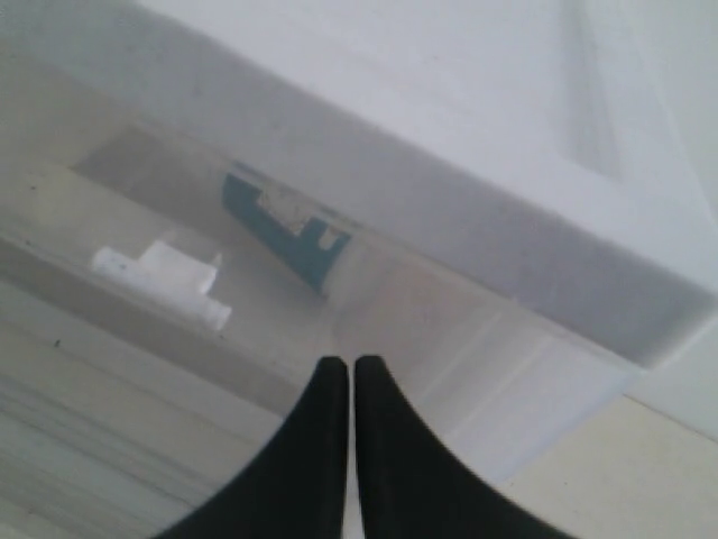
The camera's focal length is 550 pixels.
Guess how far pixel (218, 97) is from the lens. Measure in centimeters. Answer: 8.4 cm from the camera.
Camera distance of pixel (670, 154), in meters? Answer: Close to 0.115 m.
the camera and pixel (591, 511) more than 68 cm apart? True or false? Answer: false
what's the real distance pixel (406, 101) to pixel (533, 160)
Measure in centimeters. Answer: About 2.3 cm, straight-line.
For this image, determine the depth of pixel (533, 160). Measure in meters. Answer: 0.090 m or so.
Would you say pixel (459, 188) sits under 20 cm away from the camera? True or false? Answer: true
